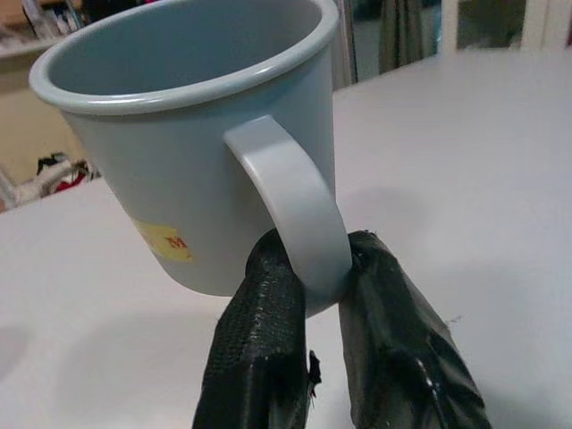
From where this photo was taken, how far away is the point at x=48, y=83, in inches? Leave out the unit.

3.6

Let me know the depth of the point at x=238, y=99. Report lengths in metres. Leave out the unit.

0.079

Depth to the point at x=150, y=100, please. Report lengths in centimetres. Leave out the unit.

7.5

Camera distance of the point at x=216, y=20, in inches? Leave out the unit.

5.4

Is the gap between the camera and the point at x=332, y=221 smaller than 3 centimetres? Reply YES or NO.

NO

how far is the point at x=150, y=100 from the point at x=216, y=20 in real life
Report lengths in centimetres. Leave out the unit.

7.9

